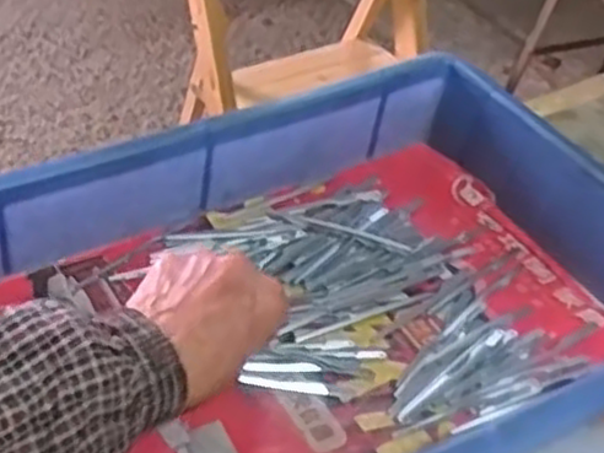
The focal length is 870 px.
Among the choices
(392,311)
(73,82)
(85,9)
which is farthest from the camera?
(85,9)

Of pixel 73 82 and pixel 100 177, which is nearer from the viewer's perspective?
pixel 100 177

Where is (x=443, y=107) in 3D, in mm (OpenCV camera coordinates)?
(102, -87, 682)

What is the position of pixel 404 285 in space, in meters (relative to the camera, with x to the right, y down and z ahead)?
(0.066, 0.040, 0.590)

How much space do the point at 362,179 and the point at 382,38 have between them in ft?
2.210

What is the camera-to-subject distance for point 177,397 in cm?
39.0

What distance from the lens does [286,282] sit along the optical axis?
1.877 feet

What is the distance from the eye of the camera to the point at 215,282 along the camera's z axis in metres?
0.428

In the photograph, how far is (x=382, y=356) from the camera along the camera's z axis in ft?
1.789

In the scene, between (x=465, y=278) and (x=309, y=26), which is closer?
(x=465, y=278)

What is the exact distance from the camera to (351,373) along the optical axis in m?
0.532

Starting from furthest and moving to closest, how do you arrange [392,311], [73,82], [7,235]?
[73,82] > [392,311] > [7,235]

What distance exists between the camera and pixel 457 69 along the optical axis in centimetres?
66.5

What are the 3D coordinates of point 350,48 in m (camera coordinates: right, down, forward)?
(0.064, -0.251, 1.297)

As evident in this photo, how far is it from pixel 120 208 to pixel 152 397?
20.5 cm

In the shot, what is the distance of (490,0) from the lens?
6.532ft

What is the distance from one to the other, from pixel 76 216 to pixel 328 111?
0.645 feet

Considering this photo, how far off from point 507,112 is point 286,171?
0.155 m

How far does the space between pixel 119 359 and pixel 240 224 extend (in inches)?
10.05

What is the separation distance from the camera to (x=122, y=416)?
36.2 centimetres

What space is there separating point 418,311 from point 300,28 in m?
1.330

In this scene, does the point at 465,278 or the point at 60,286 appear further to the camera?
the point at 465,278

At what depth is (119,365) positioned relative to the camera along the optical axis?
1.182ft
